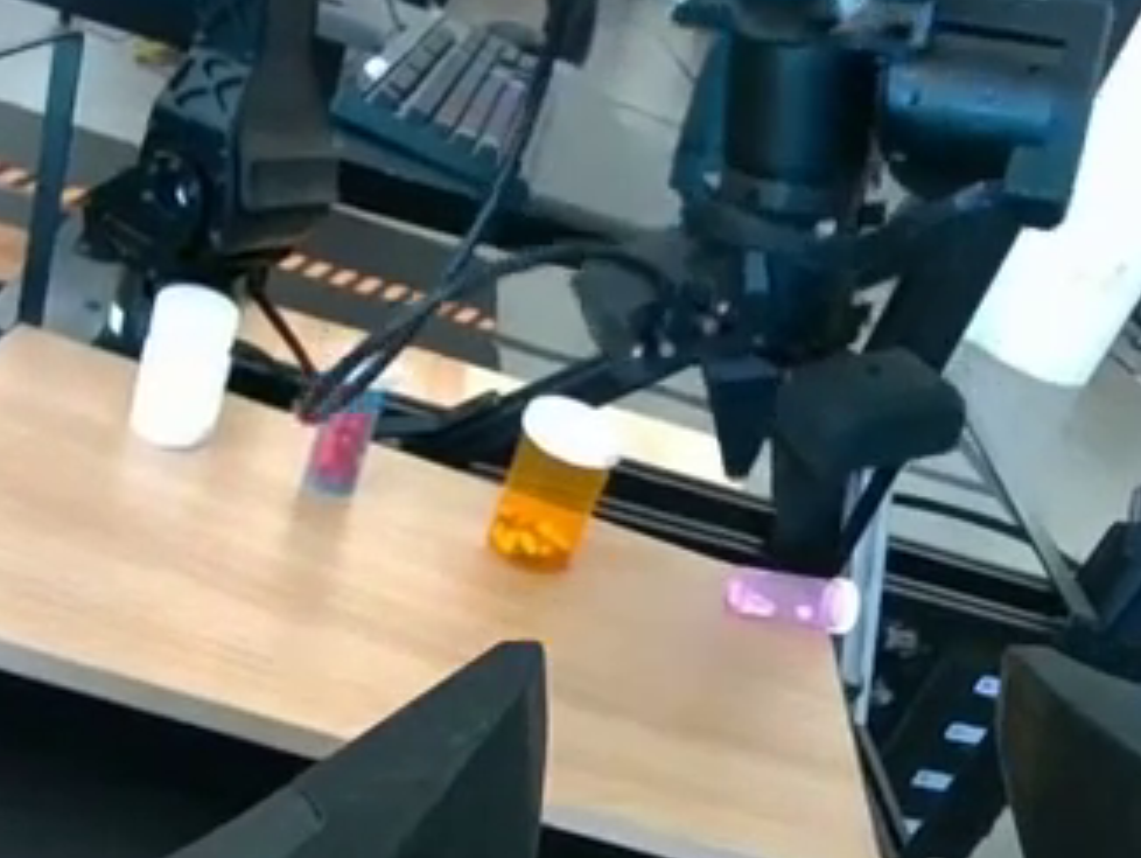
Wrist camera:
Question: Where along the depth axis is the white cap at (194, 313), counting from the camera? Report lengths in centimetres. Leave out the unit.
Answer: 45.2

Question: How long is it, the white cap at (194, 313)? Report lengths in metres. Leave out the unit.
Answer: 0.063

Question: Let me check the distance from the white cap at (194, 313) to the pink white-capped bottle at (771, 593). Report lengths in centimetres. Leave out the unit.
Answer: 27.9

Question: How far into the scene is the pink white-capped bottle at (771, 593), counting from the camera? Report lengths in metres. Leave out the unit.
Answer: 0.536

